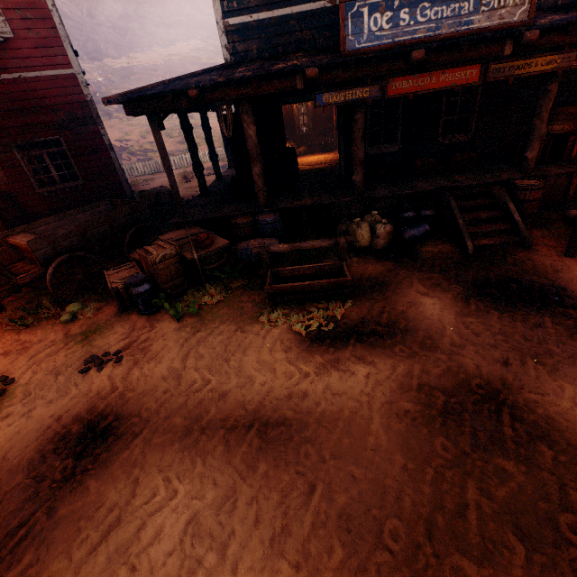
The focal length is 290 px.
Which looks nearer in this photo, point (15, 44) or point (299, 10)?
point (299, 10)

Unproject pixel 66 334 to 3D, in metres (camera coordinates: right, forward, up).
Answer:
(-4.35, 5.64, -0.89)

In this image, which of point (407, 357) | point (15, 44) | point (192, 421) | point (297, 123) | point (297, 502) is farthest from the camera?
point (297, 123)

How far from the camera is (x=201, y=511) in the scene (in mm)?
2756

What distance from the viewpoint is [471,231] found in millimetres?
6273

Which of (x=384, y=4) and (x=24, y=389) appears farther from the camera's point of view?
(x=384, y=4)

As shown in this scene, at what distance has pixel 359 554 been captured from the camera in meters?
2.35

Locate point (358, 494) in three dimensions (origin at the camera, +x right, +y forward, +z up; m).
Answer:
(0.66, 2.71, -1.94)

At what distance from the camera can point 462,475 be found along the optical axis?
272cm

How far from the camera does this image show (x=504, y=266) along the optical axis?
5570 millimetres

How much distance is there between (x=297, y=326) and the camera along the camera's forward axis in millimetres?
4758

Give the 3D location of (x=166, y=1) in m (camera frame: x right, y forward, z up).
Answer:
(-22.35, 52.78, 52.53)

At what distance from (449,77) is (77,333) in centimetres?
900

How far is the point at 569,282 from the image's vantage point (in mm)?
4910

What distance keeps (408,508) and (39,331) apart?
7.00m

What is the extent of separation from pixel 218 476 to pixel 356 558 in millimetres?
1465

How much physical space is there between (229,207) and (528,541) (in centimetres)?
792

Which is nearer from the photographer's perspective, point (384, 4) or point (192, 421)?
point (192, 421)

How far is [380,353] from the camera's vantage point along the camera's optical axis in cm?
412

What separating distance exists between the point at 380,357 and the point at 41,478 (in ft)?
14.2

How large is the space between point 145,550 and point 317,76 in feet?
24.2

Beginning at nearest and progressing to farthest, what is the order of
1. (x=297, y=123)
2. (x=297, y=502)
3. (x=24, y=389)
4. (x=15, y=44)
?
(x=297, y=502)
(x=24, y=389)
(x=15, y=44)
(x=297, y=123)

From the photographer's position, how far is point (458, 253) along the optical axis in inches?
245
